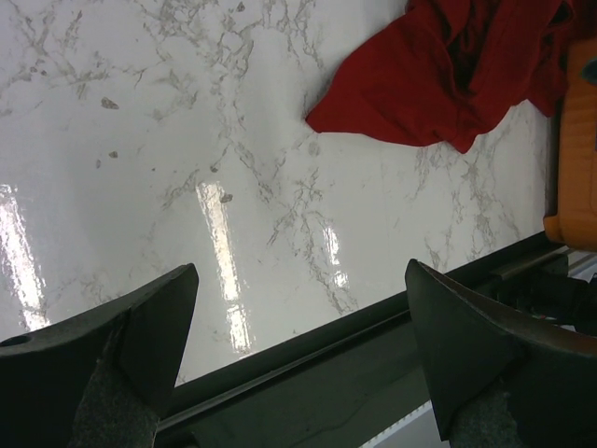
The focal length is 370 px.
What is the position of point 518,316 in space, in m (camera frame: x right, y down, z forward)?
(0.053, 0.022, 0.089)

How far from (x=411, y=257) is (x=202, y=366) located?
0.248 metres

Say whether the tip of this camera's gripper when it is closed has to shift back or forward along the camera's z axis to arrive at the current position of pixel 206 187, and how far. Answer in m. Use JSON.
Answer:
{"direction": "forward", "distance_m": 0.135}

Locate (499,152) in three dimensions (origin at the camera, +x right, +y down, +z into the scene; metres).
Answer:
(0.259, -0.097, 0.480)

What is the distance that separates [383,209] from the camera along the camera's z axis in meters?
0.383

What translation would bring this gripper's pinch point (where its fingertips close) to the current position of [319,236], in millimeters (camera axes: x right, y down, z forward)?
(17, -8, 195)

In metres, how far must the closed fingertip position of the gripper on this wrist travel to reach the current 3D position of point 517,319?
0.082

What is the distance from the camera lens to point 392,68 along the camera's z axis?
358mm

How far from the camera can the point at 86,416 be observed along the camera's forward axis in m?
0.074

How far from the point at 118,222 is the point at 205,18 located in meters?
0.164

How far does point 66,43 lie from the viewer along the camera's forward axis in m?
0.228

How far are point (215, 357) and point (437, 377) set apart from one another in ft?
0.753

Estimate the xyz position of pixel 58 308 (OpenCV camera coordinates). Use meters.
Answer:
(-0.164, 0.055, 0.241)

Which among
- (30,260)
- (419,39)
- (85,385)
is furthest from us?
(419,39)

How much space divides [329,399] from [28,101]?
1.145 feet

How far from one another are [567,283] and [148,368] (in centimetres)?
57.0

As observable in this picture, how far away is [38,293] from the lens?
0.235m

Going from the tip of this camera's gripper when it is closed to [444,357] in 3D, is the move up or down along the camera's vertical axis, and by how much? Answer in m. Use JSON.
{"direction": "down", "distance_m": 0.021}

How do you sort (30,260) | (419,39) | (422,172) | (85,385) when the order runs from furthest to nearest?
1. (422,172)
2. (419,39)
3. (30,260)
4. (85,385)

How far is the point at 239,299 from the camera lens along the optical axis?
1.012ft

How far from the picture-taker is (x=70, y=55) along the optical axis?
230 mm

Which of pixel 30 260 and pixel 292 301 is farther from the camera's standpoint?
pixel 292 301

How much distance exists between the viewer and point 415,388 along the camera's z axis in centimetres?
43.1

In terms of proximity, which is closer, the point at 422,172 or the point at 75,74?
the point at 75,74

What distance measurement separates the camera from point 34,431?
0.209 ft
